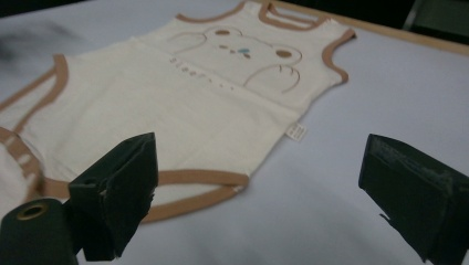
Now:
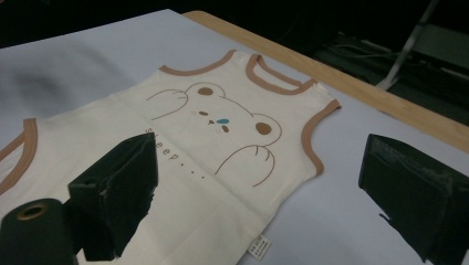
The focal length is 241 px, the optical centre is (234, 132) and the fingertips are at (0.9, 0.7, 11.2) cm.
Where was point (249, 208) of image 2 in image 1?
[281, 105]
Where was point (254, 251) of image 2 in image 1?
[293, 134]
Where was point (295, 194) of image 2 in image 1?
[324, 95]
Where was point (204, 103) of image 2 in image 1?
[222, 40]
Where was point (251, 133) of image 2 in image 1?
[272, 57]
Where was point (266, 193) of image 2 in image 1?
[296, 95]
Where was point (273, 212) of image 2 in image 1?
[306, 107]
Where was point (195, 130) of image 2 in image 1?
[218, 58]
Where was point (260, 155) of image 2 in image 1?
[284, 71]
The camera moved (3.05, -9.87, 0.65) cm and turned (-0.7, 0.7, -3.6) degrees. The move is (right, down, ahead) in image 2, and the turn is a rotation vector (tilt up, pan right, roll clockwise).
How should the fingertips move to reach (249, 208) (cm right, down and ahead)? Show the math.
In image 1: (281, 105)
Lens distortion: small
Corrected for the turn = (281, 105) rotated by (0.7, -0.7, 3.6) degrees = (280, 105)
Disparity in y = 105 - 208 = -103 px
Pixels from centre = 105 - 132 = -27 px
Depth = (focal length * move down - pixels from centre * move ahead) / disparity = (241 * (-9.87) - (-27) * 0.65) / (-103) = (-2378.67 - (-17.55)) / (-103) = -2361.12 / (-103) = 22.9 cm
Right of the camera = (x - centre x) * depth / focal length = (249 - 234) * 22.9 / 241 = 1.4 cm
Down from the camera = (y - centre y) * depth / focal length = (208 - 132) * 22.9 / 241 = 7.2 cm
Offset = (right, down, depth) - fingertips = (1.4, 7.2, 22.9) - (0.9, 0.7, 11.2) = (0.5, 6.5, 11.7) cm
Is that point where the fingertips would close? no
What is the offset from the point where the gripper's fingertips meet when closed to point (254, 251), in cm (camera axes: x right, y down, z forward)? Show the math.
In image 1: (293, 134)
Lens distortion: small
Corrected for the turn = (293, 134) rotated by (0.7, -0.7, 3.6) degrees = (290, 135)
Disparity in y = 135 - 251 = -116 px
Pixels from centre = 135 - 132 = 3 px
Depth = (focal length * move down - pixels from centre * move ahead) / disparity = (241 * (-9.87) - 3 * 0.65) / (-116) = (-2378.67 - 1.95) / (-116) = -2380.62 / (-116) = 20.5 cm
Right of the camera = (x - centre x) * depth / focal length = (254 - 234) * 20.5 / 241 = 1.7 cm
Down from the camera = (y - centre y) * depth / focal length = (251 - 132) * 20.5 / 241 = 10.1 cm
Offset = (right, down, depth) - fingertips = (1.7, 10.1, 20.5) - (0.9, 0.7, 11.2) = (0.8, 9.4, 9.3) cm
Is that point where the fingertips would close? no
